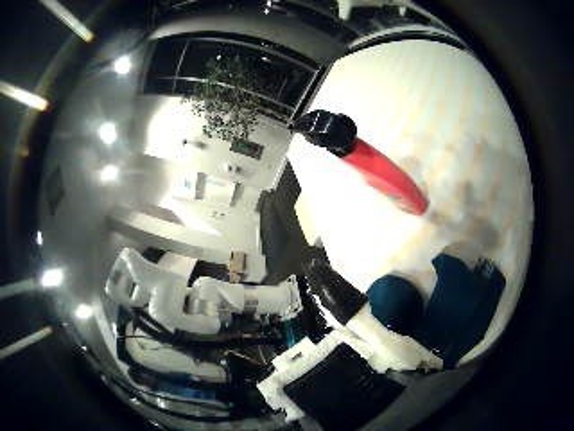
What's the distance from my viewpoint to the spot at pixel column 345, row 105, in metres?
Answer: 0.489 m
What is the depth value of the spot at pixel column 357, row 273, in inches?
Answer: 11.7 in
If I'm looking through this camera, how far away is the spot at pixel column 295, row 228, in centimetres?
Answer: 213.3 cm
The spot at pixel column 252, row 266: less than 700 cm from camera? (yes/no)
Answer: Yes
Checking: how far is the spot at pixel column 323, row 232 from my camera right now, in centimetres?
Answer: 46.2 cm
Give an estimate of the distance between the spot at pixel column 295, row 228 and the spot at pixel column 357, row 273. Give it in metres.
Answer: 1.838 m
